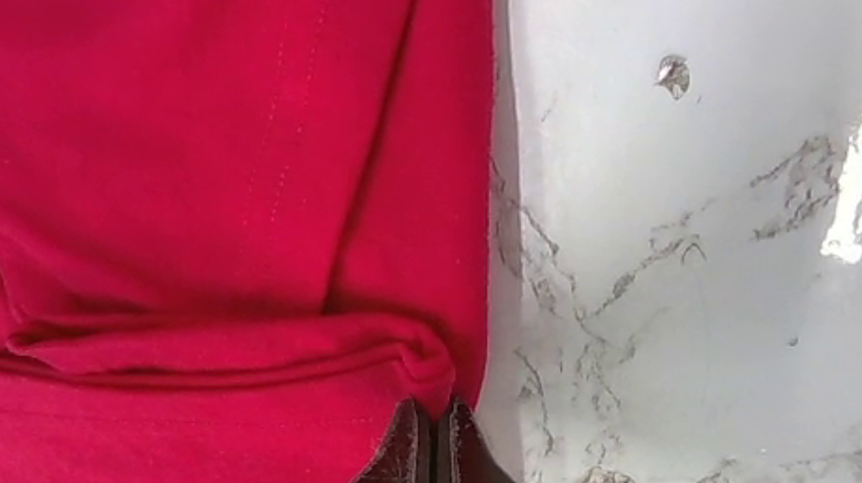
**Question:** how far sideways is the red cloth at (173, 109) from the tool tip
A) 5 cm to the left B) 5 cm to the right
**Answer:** A

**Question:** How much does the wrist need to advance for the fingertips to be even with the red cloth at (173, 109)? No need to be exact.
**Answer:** 5 cm.

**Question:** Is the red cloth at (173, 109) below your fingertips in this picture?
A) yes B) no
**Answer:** B

